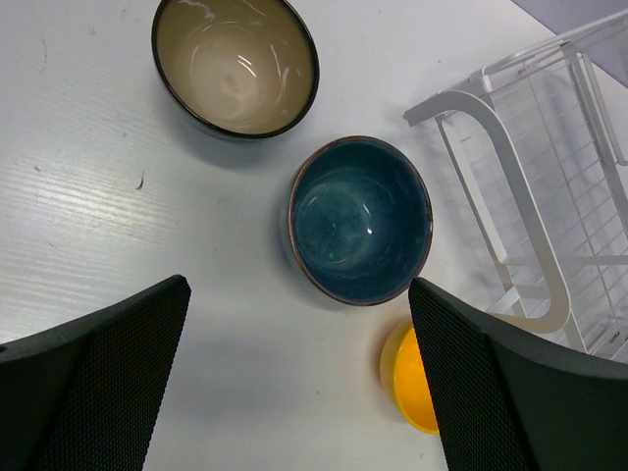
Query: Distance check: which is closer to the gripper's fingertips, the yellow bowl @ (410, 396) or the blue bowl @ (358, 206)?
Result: blue bowl
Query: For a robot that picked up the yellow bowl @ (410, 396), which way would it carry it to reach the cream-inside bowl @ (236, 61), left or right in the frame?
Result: left
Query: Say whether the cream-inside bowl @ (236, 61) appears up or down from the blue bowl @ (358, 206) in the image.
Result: up
